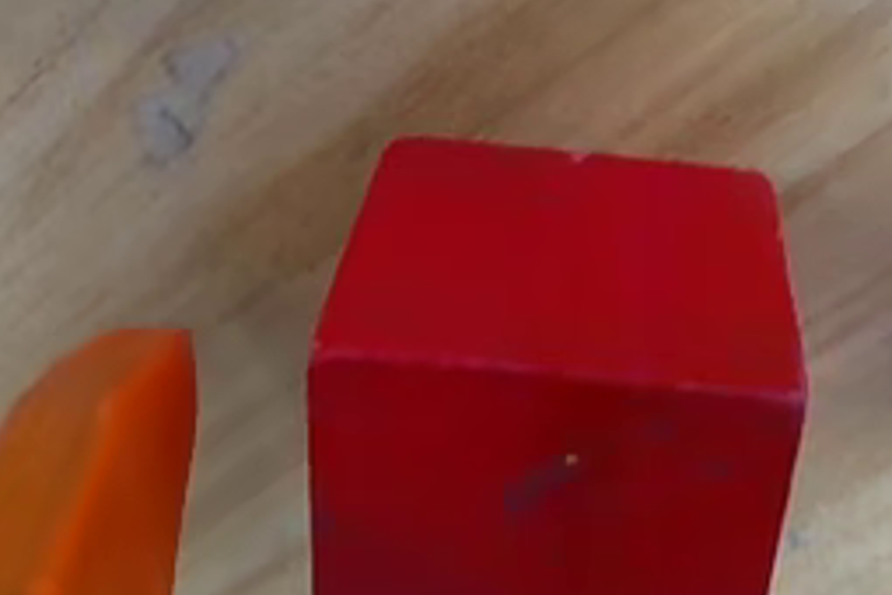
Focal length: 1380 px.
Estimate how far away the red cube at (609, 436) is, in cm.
10.7
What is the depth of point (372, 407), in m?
0.108
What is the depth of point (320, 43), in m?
0.138
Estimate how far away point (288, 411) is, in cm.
16.2
